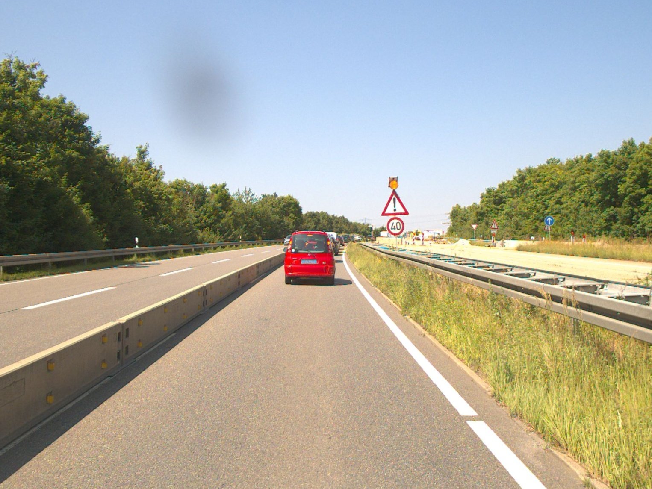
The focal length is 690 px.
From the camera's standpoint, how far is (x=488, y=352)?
8.26 meters

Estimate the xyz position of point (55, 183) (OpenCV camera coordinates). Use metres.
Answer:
(-12.78, -2.74, 32.66)

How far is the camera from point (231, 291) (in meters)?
17.5

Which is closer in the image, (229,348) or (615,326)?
(615,326)

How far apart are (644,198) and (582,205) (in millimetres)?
9135

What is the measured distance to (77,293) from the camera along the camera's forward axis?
1782cm

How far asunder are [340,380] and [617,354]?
2.82 metres

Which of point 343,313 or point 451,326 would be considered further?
point 343,313

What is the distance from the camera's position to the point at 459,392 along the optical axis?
22.7 feet

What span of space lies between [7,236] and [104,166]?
19.2 meters

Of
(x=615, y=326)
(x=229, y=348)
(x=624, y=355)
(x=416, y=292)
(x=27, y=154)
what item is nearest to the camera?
(x=615, y=326)

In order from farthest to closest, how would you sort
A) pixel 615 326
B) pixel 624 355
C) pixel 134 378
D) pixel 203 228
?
1. pixel 203 228
2. pixel 134 378
3. pixel 624 355
4. pixel 615 326

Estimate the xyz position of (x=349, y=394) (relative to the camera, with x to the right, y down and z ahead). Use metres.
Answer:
(0.24, 1.44, 6.99)

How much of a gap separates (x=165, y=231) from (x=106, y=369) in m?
46.5

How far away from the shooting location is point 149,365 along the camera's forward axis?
8264 mm

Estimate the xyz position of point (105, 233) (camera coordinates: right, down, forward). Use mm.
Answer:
(-13469, -654, 42135)

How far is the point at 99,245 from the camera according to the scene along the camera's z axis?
36.6m

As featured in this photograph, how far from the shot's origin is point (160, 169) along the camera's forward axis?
55854 mm

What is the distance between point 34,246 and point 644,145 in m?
56.6

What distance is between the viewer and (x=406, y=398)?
665cm

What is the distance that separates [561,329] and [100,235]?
3270cm

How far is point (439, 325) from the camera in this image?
1042cm

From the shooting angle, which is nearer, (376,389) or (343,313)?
(376,389)
